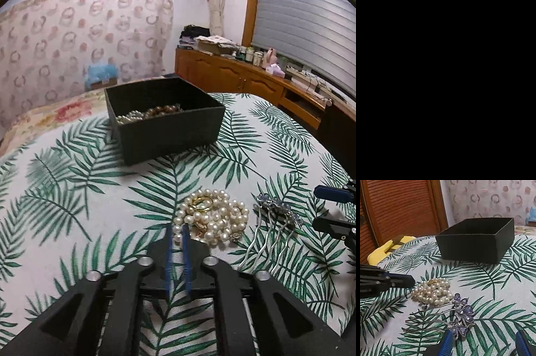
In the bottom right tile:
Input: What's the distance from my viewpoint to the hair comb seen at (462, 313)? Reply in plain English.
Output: The hair comb seen at (462, 313) sits about 6.0 in away.
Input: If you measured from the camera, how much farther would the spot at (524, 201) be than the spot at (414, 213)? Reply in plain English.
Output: 18.6 in farther.
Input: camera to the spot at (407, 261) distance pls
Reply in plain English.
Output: I'd say 14.6 in.
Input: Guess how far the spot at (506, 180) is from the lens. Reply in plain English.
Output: About 65.1 in.
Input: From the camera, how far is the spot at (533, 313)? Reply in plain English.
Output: Approximately 5.2 in.
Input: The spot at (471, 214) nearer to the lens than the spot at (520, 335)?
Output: No.
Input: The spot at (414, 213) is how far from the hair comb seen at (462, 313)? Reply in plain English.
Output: Roughly 48.5 in in a straight line.
